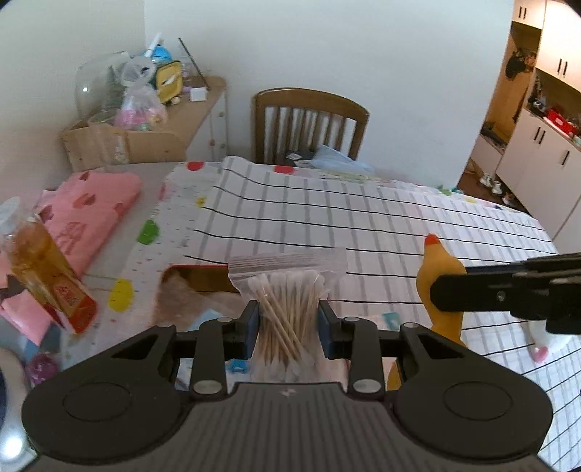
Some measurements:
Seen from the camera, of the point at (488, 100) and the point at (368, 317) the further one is the point at (488, 100).
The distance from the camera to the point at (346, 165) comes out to 39 inches.
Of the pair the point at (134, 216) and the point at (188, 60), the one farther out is the point at (188, 60).
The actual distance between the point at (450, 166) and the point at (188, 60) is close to 55 inches.
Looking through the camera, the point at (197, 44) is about 33 inches away.
